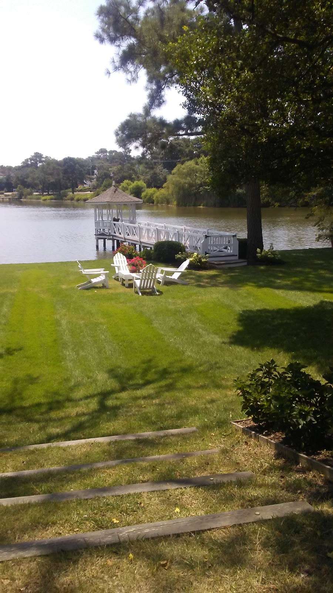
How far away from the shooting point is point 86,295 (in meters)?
14.3

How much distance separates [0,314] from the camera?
12234 millimetres

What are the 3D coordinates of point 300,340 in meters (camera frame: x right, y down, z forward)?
(2.59, 0.84, 9.56)

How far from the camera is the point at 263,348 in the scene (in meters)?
9.27

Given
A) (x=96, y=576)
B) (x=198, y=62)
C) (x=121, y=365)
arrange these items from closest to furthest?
(x=96, y=576) → (x=121, y=365) → (x=198, y=62)

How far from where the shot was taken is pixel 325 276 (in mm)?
16594

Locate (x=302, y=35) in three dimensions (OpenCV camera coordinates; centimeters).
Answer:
(260, -498, 949)

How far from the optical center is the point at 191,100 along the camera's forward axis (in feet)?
56.2

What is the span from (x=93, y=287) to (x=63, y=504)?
12472 millimetres

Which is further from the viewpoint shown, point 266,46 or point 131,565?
point 266,46

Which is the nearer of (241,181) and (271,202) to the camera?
(241,181)

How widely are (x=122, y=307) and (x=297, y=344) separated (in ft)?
16.4

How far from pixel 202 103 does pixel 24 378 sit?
7168mm

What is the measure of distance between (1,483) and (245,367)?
4.97 m

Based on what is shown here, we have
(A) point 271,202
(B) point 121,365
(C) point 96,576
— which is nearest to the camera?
(C) point 96,576

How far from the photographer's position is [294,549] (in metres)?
2.70

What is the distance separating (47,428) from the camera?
249 inches

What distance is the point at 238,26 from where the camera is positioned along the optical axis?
1595cm

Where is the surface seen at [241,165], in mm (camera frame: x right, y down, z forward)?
(1617, -2837, 10781)

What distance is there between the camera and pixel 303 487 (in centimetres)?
356

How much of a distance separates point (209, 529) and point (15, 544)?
1.07 meters

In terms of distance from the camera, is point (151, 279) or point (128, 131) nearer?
point (151, 279)

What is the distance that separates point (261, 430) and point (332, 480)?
1295 mm
